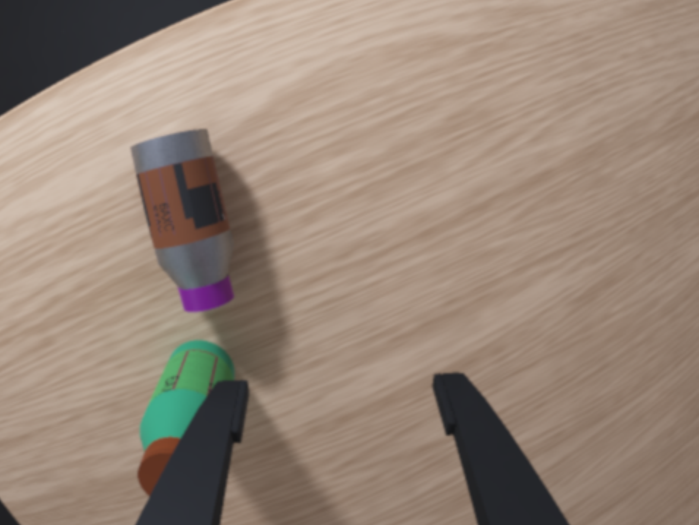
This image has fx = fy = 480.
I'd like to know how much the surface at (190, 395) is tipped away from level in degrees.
89
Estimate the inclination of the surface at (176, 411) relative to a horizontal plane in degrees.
69
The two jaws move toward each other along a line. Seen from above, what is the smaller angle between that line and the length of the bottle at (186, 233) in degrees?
80
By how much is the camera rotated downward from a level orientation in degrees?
74
